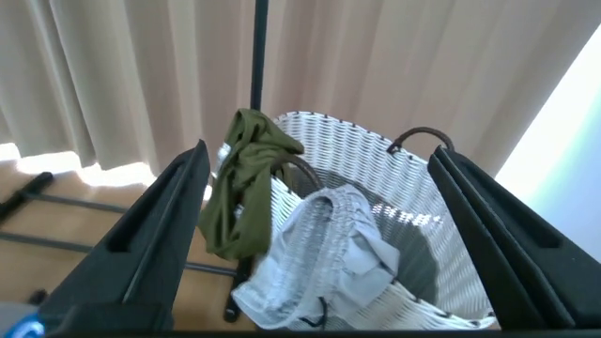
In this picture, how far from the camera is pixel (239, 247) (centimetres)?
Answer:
Maybe 49.2 centimetres.
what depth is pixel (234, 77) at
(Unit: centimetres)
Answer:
Looks like 88.6 centimetres.
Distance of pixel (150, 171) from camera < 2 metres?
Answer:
Yes.
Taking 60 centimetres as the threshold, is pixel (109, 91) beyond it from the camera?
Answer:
Yes.
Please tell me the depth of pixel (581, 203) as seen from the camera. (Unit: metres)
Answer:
0.696 metres, roughly.
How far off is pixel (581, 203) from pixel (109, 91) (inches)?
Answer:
~50.0 inches
